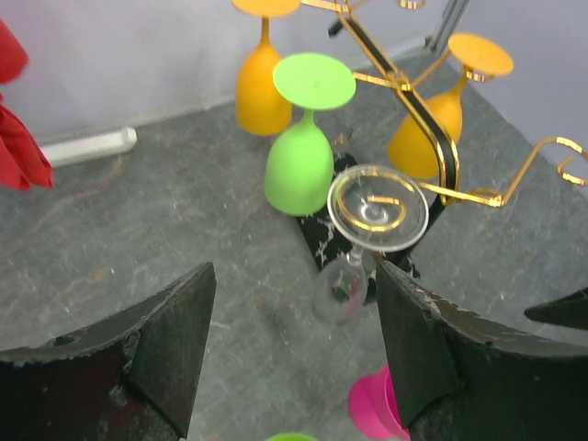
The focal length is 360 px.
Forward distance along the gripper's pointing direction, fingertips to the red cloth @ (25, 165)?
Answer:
The axial distance from the jaws to the red cloth @ (25, 165) is 19.2 centimeters.
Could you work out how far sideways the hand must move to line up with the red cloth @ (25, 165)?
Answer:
Taken left-right from the claw, the red cloth @ (25, 165) is located 27.3 centimeters left.
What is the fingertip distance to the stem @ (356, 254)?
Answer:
The straight-line distance between the gripper tips and the stem @ (356, 254) is 16.6 centimeters.
